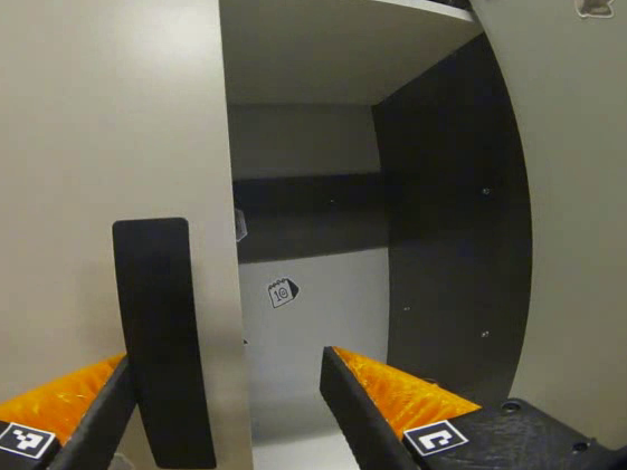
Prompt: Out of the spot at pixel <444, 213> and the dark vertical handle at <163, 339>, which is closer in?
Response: dark vertical handle at <163, 339>

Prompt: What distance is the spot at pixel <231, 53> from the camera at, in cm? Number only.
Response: 27

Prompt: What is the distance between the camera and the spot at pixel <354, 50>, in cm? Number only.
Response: 29

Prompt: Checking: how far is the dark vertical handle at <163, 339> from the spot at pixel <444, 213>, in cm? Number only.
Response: 33

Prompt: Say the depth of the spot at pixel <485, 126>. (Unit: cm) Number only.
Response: 28

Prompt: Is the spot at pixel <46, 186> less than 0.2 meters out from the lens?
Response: yes

